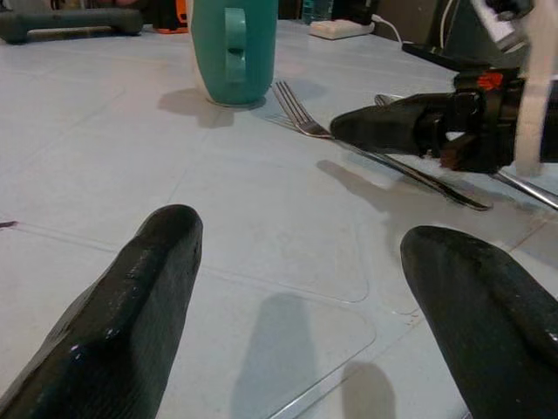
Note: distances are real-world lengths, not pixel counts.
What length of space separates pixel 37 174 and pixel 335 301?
0.20 m

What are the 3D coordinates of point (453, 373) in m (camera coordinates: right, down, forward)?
(0.039, 0.037, 0.079)

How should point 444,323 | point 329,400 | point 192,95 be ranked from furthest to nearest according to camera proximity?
point 192,95 > point 329,400 > point 444,323

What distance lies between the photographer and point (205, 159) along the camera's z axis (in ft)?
0.81

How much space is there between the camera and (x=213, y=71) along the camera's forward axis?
30.3cm

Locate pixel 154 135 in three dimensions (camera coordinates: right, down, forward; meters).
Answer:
(-0.098, -0.056, 0.272)

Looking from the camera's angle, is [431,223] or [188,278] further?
[431,223]

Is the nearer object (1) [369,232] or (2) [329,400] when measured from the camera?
(2) [329,400]

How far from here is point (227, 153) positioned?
0.26 m

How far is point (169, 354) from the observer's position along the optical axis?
77 millimetres

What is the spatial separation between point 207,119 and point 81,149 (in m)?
0.10

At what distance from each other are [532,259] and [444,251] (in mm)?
136

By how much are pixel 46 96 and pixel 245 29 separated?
8.07 inches

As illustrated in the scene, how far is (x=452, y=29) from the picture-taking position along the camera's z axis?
0.72 m

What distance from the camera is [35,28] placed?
1.613 ft

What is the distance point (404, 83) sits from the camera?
444 mm

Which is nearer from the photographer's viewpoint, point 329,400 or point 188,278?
point 188,278

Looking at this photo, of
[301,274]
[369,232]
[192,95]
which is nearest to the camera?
[301,274]

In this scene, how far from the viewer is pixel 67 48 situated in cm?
48.3

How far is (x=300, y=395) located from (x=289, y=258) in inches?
2.59

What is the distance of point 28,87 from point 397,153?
357mm

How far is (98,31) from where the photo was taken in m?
0.57

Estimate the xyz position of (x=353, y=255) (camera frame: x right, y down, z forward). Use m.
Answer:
(0.036, 0.023, 0.176)
